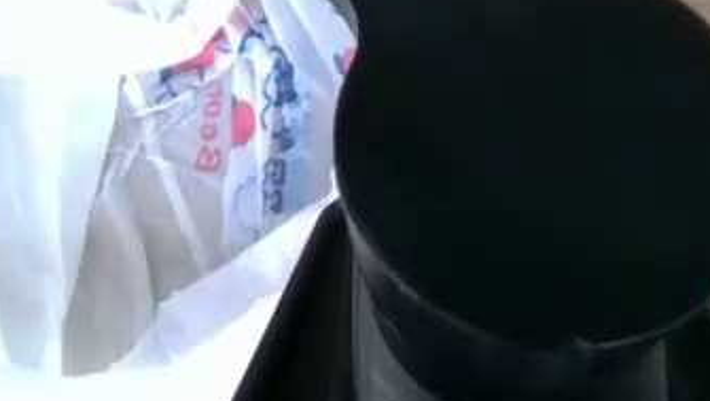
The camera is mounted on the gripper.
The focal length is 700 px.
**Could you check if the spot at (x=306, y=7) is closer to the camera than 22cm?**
No.

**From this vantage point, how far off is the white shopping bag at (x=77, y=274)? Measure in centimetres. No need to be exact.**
About 43cm.

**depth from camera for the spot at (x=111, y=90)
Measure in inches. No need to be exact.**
About 17in.

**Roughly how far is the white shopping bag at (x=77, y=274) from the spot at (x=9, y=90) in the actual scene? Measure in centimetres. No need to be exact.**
About 11cm.

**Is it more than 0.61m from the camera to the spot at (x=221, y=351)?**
No.

